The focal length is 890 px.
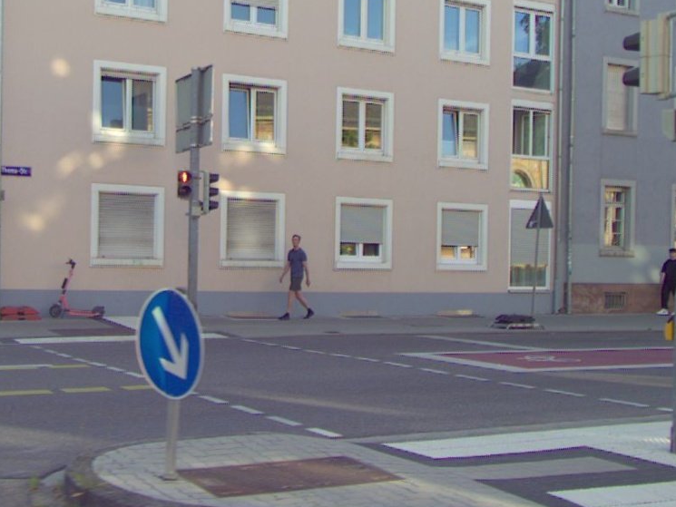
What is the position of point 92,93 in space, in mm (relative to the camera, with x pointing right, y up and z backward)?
(-5321, 3359, -18828)

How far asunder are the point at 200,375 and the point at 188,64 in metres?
14.0

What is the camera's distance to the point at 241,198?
21.2 m

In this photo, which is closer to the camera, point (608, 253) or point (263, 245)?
point (263, 245)

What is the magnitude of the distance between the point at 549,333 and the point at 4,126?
11.8m

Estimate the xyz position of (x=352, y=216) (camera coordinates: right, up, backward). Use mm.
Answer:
(288, 892, -23082)

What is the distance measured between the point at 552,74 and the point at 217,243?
11.6 meters

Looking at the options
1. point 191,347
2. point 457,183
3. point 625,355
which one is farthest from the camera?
point 457,183

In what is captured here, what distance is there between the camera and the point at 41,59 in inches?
715

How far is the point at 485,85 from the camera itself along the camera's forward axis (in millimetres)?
25547

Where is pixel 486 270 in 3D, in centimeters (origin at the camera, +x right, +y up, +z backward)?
(387, -44, -2563)

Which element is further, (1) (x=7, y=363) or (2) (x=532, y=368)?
(2) (x=532, y=368)

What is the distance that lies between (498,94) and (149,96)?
34.2 ft

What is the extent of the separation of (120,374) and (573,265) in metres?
19.6

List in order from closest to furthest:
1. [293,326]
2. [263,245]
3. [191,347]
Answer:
[191,347]
[293,326]
[263,245]

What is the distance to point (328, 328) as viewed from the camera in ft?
59.2

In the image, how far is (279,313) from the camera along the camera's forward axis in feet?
68.5

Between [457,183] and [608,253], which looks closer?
[457,183]

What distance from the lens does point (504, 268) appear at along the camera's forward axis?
2637 centimetres

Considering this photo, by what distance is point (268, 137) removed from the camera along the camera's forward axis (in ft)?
70.9

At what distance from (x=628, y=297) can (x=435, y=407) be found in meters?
21.4

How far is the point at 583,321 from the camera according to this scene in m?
22.9

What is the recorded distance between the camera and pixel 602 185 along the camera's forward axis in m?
28.5
